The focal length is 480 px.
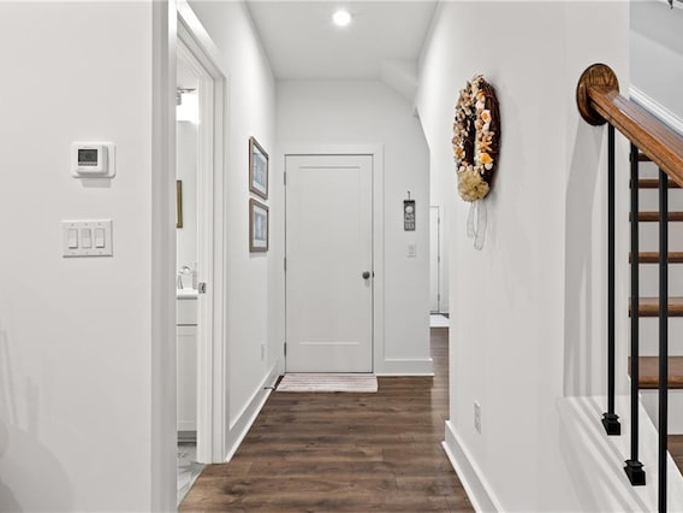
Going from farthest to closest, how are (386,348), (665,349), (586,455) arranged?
(386,348), (586,455), (665,349)

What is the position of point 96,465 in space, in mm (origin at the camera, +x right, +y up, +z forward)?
(-841, -718, 1671)

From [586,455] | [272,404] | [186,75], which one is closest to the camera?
[586,455]

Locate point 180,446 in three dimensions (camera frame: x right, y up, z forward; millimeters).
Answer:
(-971, -1148, 2925)

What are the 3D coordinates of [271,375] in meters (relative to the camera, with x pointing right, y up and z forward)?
(-0.61, -1.02, 4.15)

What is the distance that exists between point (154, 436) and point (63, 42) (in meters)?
1.39

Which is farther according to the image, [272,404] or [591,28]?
[272,404]

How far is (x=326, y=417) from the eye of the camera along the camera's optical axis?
3359 millimetres

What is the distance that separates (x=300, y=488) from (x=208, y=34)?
90.3 inches

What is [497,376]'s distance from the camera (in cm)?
191

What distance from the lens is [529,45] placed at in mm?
1574

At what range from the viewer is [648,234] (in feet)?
5.43

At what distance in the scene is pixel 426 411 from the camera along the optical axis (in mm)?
3477

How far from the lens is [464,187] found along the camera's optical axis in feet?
6.76

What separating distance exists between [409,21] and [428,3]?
269 millimetres

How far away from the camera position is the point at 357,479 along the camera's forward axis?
241cm

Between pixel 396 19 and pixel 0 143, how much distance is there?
266cm

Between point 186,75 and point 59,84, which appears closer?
point 59,84

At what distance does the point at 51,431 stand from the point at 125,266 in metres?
0.62

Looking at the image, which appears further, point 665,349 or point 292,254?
point 292,254

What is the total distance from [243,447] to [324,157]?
273 cm

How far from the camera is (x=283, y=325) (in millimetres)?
4576

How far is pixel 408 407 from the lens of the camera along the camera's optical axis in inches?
140
